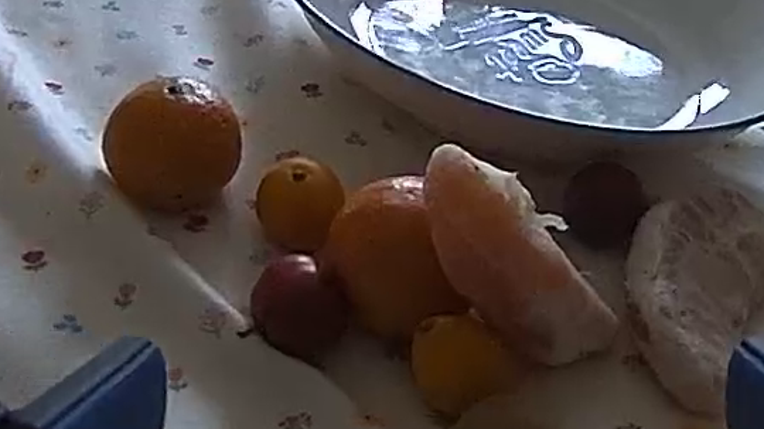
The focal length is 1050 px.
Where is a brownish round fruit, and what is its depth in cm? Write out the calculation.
Location: (167, 139)
Endpoints: (102, 145), (241, 145)
Apparent size = 241 - 102 = 139 px
True size ≈ 4.0 cm
Depth = focal length × true size / apparent size = 1050 × 4.0 / 139 = 30.2 cm
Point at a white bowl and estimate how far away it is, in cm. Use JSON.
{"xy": [536, 19], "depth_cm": 42.8}
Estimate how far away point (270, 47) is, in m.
0.37
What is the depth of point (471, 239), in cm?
23.9
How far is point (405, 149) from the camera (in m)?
0.33
